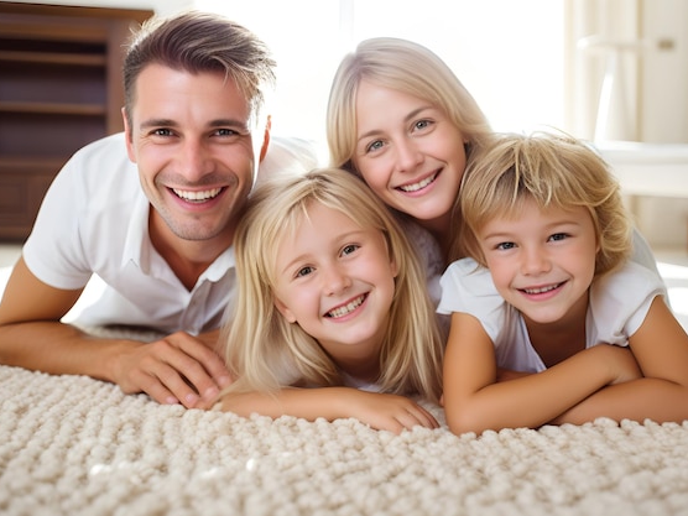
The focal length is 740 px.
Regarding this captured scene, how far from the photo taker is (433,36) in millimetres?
3702

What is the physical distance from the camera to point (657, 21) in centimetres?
386

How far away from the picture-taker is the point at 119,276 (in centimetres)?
139

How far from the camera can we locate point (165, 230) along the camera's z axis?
1.36 m

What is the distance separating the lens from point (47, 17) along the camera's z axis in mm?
3717

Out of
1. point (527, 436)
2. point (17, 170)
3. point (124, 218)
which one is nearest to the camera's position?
point (527, 436)

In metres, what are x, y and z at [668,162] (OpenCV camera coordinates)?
(1.15, -0.34, 2.60)

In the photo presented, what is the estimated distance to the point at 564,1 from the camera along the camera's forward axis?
150 inches

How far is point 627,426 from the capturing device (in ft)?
2.99

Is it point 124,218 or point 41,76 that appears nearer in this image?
point 124,218

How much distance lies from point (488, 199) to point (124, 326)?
987mm

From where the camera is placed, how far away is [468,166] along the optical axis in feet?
3.93

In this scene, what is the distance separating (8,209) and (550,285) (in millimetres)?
3212

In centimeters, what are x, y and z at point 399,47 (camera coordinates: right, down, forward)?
(9, -36, 127)

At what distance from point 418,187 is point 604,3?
10.3 feet

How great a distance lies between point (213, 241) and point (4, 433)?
502 millimetres

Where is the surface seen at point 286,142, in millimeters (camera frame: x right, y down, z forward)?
(-125, -250, 1605)

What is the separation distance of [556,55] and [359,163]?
295cm

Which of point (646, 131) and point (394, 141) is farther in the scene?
point (646, 131)

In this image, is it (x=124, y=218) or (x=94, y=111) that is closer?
(x=124, y=218)

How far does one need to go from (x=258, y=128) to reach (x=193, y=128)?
0.15 meters

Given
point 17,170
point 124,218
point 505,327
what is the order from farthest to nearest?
point 17,170 → point 124,218 → point 505,327

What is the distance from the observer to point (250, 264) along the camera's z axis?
115 centimetres
